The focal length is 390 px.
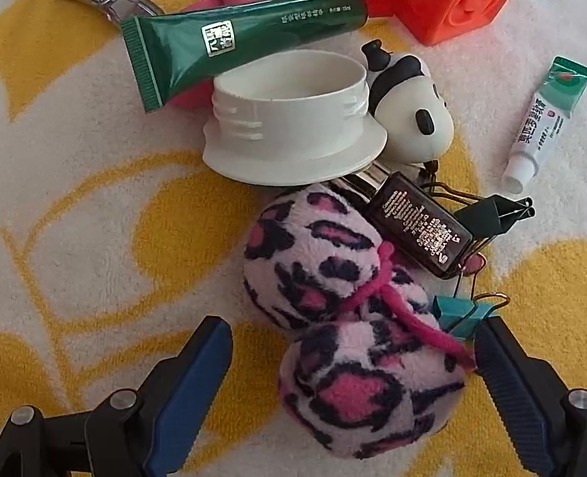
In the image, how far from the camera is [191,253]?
0.459ft

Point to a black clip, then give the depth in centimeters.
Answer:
(498, 212), 12.5 centimeters

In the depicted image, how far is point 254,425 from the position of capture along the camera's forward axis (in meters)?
0.13

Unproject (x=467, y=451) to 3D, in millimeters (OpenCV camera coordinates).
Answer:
(66, 87, 126)

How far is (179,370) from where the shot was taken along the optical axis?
0.301 feet

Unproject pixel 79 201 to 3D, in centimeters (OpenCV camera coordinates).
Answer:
(-9.0, -1.4, 14.3)

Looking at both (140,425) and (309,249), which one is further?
(309,249)

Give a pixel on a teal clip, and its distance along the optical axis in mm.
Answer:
(464, 312), 130 mm

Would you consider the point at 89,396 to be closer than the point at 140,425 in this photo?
No

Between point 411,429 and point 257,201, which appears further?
point 257,201

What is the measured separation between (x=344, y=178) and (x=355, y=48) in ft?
0.26

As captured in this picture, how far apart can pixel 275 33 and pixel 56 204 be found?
113mm

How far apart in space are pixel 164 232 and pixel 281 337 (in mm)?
58

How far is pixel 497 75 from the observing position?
0.523 ft

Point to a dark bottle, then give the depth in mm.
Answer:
(418,228), 119 mm

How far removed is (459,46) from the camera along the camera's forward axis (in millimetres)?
162

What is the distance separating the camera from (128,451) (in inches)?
2.56

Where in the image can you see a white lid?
(292, 125)

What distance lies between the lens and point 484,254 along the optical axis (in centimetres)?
14.2

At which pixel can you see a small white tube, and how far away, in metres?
(548, 120), 0.148 metres

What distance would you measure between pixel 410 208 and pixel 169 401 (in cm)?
9.1

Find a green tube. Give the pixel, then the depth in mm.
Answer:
(234, 44), 111 mm

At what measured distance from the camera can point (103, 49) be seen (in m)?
0.16
